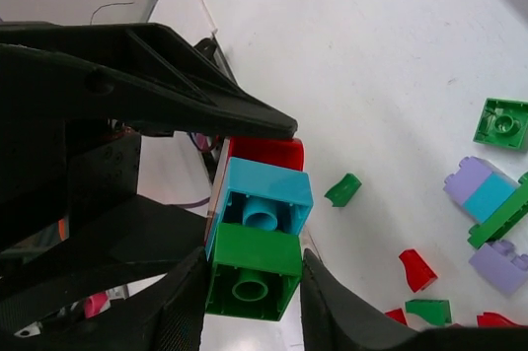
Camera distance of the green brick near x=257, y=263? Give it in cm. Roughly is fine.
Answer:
13
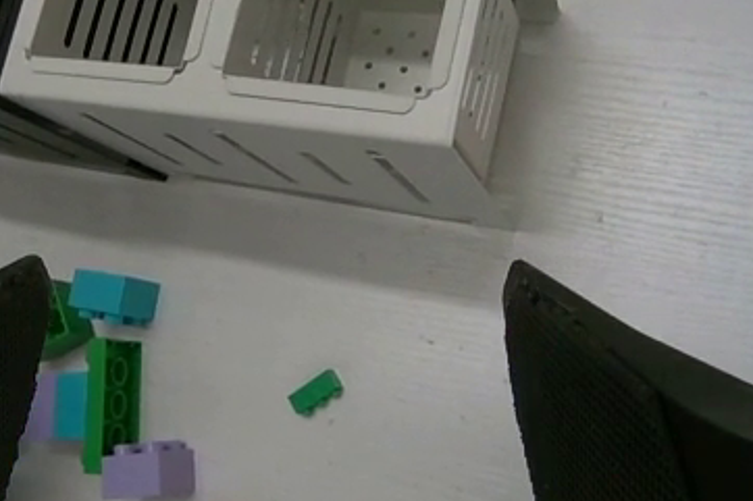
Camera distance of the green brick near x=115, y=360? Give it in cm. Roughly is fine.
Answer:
40
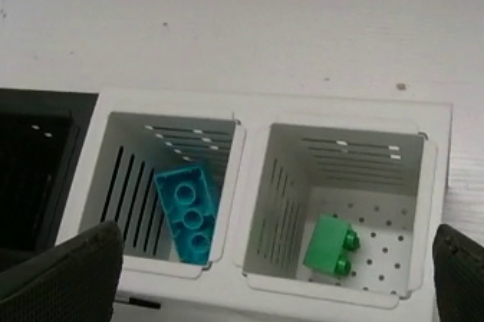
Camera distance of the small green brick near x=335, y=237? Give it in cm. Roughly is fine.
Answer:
33
